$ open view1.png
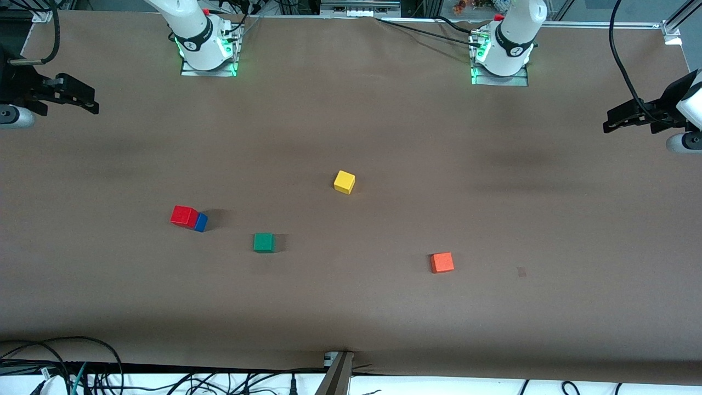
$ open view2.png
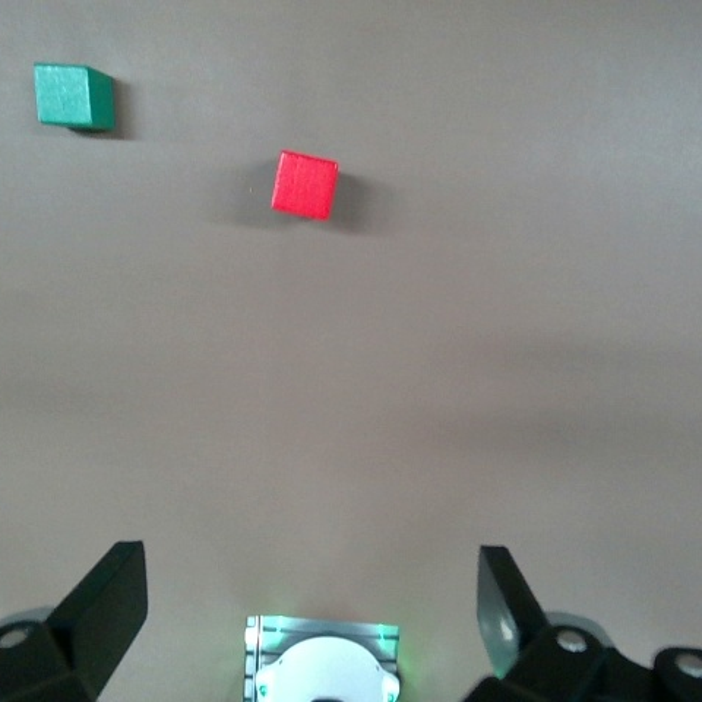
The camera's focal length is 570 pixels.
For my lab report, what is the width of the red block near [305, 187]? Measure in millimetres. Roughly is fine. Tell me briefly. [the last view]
Something like 56 millimetres.
